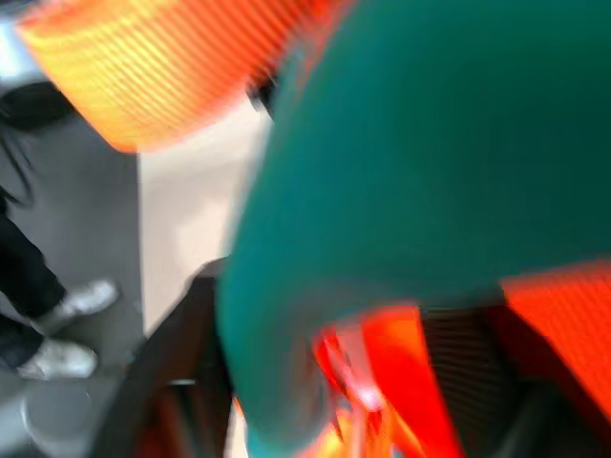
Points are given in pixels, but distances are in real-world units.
Say how far the spot at (410,150) is from the spot at (539,422). Roughly is fine.
49mm
how far away is the spot at (362,213) from the camera in this shot
Roughly is fine.
64mm
Can you tell how far the spot at (582,15) is from the camera? Roughly is fine.
52mm
Is the spot at (38,414) located more distant from the camera compared to the spot at (539,422)? Answer yes or no.
Yes
please estimate depth for the spot at (326,87)
Roughly is fine.
64mm
Give me the range from the camera to the spot at (394,52). Roughly is fine.
61mm
What distance is the spot at (410,150) from the camera at? Roughly is fine.
61mm
